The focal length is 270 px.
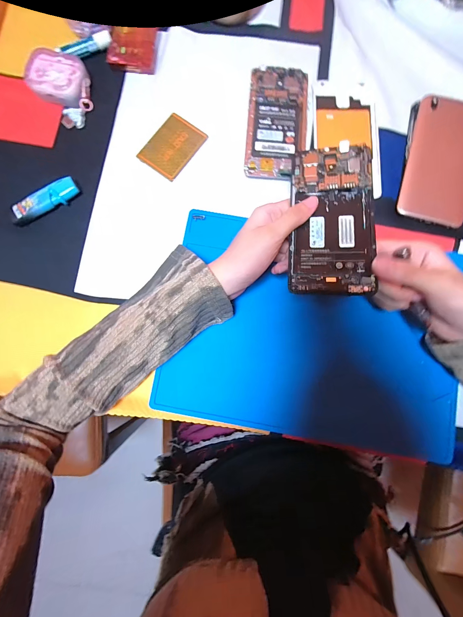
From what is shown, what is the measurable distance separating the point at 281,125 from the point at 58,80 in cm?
26.5

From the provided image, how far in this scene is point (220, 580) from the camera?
8.60 inches

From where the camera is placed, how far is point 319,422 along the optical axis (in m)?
0.29

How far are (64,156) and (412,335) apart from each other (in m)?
0.46

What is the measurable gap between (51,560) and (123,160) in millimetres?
745

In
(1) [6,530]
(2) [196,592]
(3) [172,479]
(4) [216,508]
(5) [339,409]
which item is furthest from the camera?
(3) [172,479]

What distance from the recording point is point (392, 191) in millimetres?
308

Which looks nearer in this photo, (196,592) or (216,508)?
(196,592)

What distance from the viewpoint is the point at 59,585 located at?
0.53 metres

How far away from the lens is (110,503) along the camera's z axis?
67.0cm

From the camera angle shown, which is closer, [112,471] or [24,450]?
[24,450]

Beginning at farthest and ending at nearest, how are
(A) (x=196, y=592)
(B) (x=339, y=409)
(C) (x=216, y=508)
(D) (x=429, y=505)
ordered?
1. (D) (x=429, y=505)
2. (C) (x=216, y=508)
3. (B) (x=339, y=409)
4. (A) (x=196, y=592)

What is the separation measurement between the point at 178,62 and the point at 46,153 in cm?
20.3

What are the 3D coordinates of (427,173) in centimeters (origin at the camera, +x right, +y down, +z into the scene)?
(22.8, -15.8, 30.9)

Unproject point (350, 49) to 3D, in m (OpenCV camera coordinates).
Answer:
(0.150, -0.326, 0.335)

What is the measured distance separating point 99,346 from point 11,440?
0.317 feet

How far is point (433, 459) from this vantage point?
0.917ft

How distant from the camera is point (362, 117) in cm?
32.4

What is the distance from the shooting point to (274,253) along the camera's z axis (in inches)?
9.42

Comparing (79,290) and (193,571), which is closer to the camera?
(193,571)

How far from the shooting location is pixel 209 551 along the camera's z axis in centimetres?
28.5

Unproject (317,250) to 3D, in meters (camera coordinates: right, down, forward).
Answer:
(0.078, -0.053, 0.240)

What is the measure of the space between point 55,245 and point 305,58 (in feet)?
1.28
